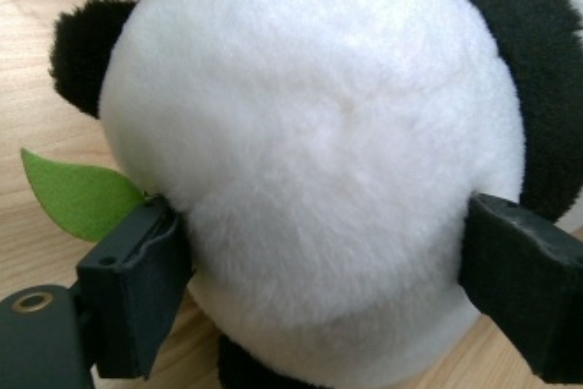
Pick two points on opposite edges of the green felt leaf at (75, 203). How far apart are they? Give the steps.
Actual size ≈ 2.1 cm
Edges: (69, 233), (85, 164)
Size in the image = √((85 − 69)² + (233 − 164)²) = 71 px
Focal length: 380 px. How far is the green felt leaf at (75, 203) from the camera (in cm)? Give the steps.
Depth = focal length × actual size ÷ size in the image = 380 × 2.1 ÷ 71 = 11.2 cm
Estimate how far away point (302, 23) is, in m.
0.075
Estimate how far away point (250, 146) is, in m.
0.078
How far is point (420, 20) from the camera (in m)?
0.080
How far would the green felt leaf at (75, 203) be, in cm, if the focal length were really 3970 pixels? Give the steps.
Depth = focal length × actual size ÷ size in the image = 3970 × 2.1 ÷ 71 = 117.4 cm
